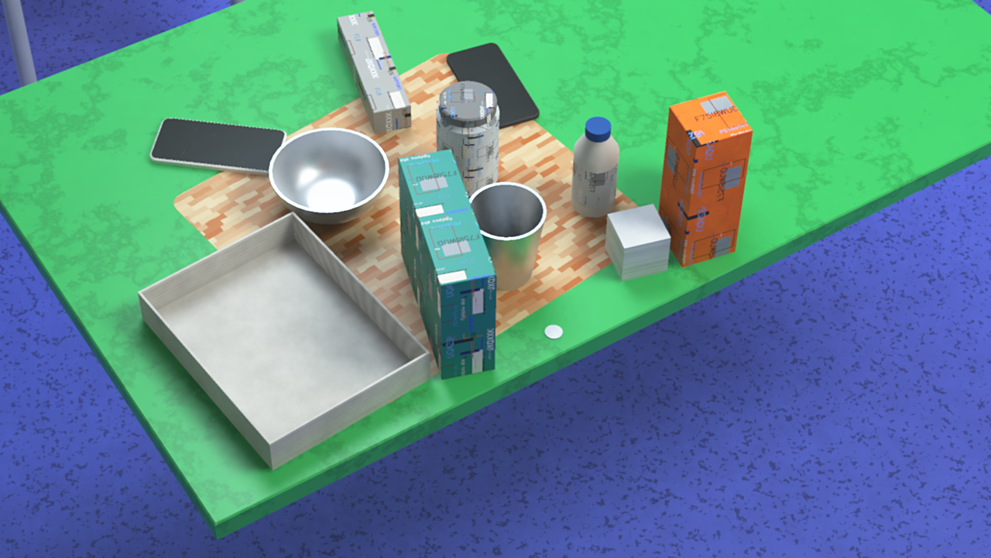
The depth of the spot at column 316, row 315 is 7.5 feet.
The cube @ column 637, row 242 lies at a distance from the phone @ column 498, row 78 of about 1.2 feet.
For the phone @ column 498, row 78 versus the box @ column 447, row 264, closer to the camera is the box.
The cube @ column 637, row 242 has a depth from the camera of 7.5 feet.
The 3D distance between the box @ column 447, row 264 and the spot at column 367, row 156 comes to 1.1 feet.
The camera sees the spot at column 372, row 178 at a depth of 7.9 feet.
